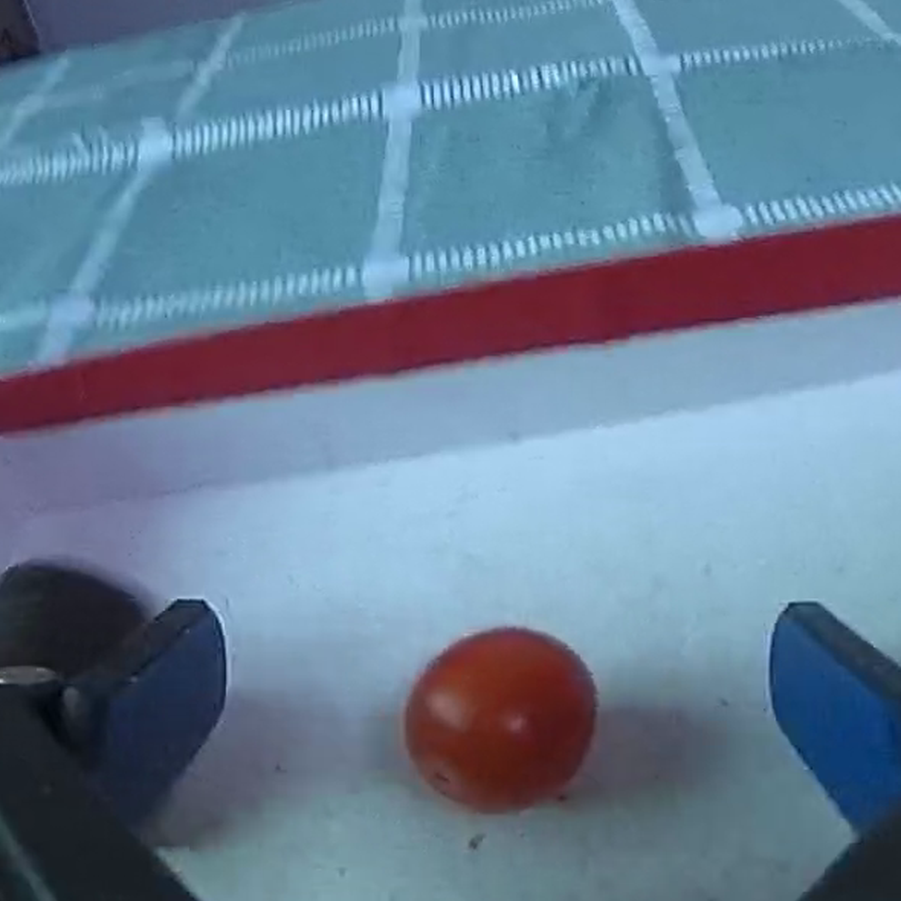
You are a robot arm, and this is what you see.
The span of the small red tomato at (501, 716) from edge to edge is 2.5 cm.
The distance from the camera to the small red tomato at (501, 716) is 14.9 cm.
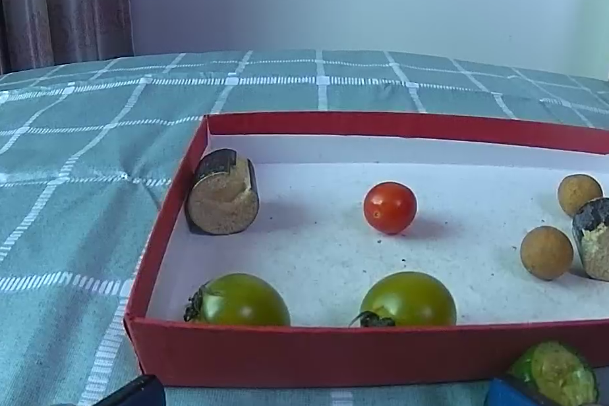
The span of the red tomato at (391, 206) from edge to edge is 2.6 cm.
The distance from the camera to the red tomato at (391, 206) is 23.7 cm.
